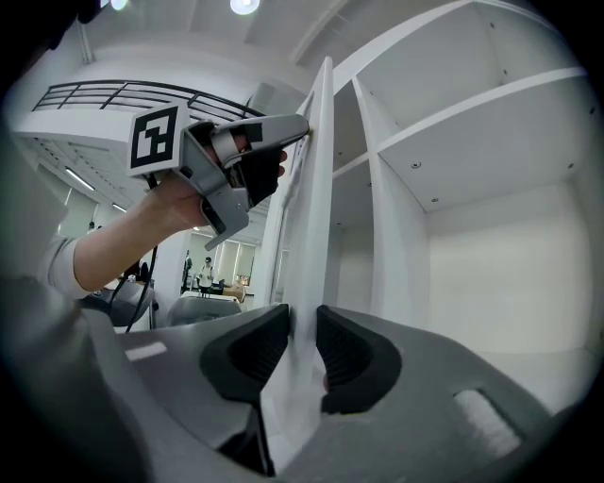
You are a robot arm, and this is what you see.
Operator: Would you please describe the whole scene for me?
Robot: A gripper in the foreground has its black-tipped jaws on either side of a white panel, beside a white unit with empty shelves. On the left, a person's arm holds another grey gripper device up against the panel. Behind them is a bright indoor space with a dark railing above and someone standing in the distance.
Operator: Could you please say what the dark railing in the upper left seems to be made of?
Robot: The railing seems to be made of metal.
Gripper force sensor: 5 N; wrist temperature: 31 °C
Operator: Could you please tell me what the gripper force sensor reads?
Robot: 5 N
Operator: How far do you reckon the spot at [405, 156] is from the cabinet door seen at [316, 190]? I need it in m.
Robot: 0.147 metres
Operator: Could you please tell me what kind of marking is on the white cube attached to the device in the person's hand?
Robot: A black-and-white square marker pattern
